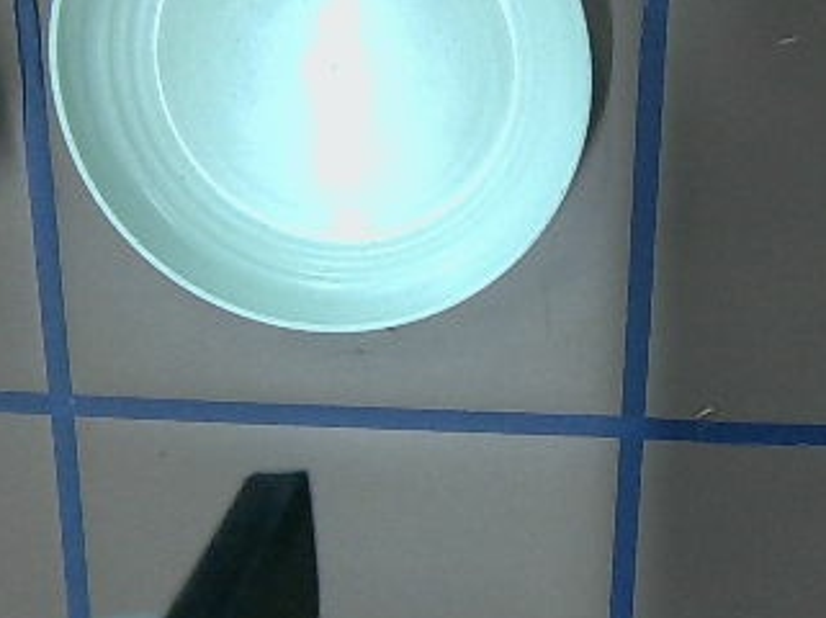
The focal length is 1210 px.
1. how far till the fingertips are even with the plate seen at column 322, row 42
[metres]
0.303 metres
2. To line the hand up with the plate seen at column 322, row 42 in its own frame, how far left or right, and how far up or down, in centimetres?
left by 11.7 centimetres; up by 3.5 centimetres
